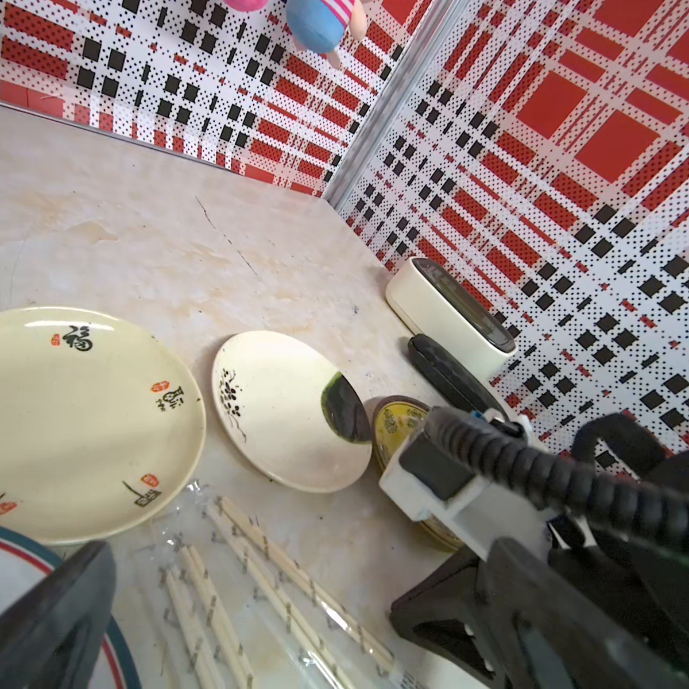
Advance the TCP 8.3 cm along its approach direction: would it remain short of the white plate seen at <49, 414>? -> yes
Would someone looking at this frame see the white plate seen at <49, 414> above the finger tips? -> yes
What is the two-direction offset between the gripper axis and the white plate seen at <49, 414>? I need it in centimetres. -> left: 14.4, down: 4.9
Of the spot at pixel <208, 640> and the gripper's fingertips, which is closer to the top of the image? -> the gripper's fingertips
